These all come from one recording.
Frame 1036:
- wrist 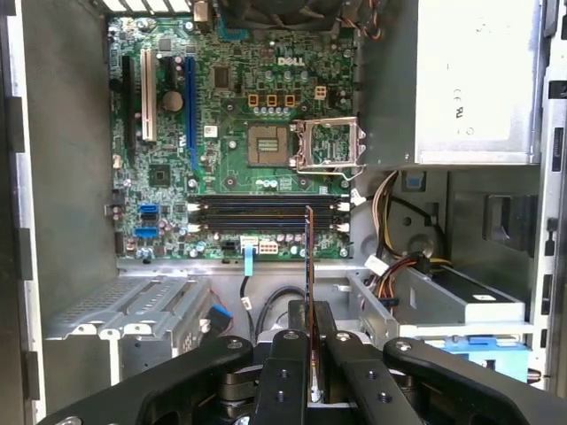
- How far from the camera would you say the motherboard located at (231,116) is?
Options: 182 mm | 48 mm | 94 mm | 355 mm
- 355 mm
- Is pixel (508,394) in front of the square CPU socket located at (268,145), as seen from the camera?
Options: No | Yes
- Yes
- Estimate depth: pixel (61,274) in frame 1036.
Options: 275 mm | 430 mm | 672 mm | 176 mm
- 275 mm
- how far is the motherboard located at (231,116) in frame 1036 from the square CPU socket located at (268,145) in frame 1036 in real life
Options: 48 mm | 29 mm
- 48 mm
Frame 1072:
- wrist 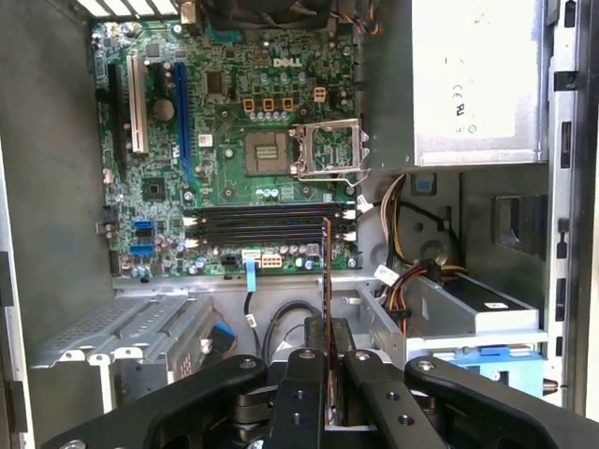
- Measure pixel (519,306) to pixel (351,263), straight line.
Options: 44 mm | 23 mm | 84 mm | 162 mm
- 162 mm
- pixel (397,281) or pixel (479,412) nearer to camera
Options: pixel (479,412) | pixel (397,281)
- pixel (479,412)
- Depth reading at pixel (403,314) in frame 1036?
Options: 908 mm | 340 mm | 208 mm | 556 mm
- 340 mm
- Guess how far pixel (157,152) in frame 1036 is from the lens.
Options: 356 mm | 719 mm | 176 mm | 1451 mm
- 356 mm
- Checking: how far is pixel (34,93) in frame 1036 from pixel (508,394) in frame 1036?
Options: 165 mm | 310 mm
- 310 mm
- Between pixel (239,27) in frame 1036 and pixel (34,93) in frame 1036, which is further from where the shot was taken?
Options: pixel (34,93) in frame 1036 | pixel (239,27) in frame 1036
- pixel (239,27) in frame 1036
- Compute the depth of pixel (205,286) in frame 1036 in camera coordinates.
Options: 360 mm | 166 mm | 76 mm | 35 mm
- 360 mm
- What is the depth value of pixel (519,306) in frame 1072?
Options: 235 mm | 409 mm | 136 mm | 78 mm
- 235 mm
